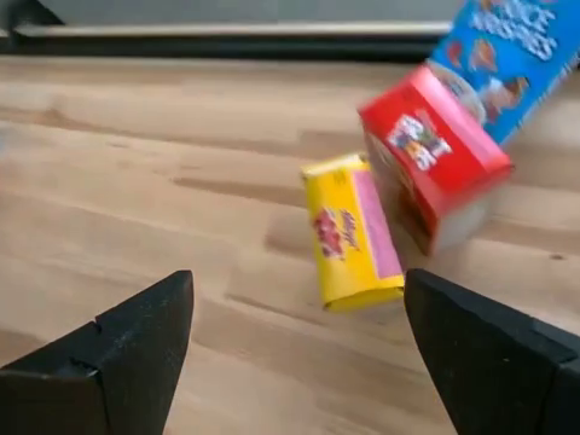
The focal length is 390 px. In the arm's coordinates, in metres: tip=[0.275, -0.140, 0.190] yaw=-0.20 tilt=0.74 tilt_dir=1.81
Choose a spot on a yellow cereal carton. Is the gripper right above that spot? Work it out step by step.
Yellow cereal carton: pixel (359, 266)
Spot straight below the gripper: (354, 308)
Offset right in the picture ≈ 0.004 m
Offset up in the picture ≈ 0.018 m
Picture right, in the arm's axes = (cos(yaw), sin(yaw)) = (cos(-0.20), sin(-0.20)) = (0.980, -0.199)
Picture up, in the arm's axes = (-sin(yaw), cos(yaw)) = (0.199, 0.980)
Move = offset right · picture right + offset up · picture up = 0.004 · (0.980, -0.199) + 0.018 · (0.199, 0.980) = (0.008, 0.017) m
New position = tip + move = (0.275, -0.140) + (0.008, 0.017) = (0.283, -0.123) m
Distance to move = √(0.008² + 0.017²) = 0.019 m
Lined up (within 0.02 m)? 0.019 < 0.02, so yes
